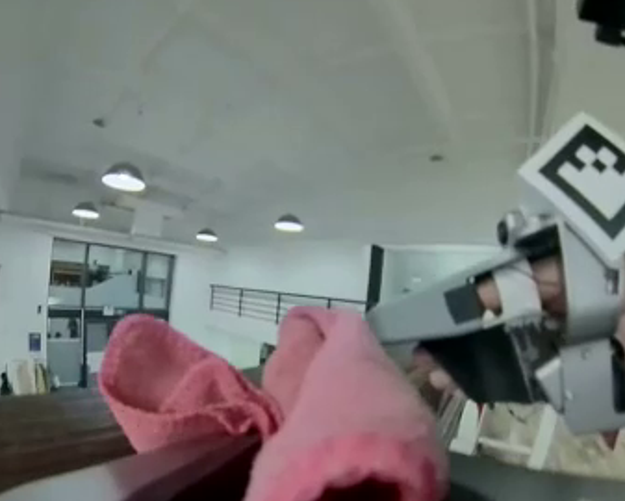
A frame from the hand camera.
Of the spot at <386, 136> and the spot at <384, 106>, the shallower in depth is the spot at <384, 106>.
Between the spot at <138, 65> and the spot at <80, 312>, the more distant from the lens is the spot at <80, 312>.
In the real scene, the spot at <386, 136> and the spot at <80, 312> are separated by 7.78 meters, point to point.
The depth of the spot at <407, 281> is 6.21 meters.
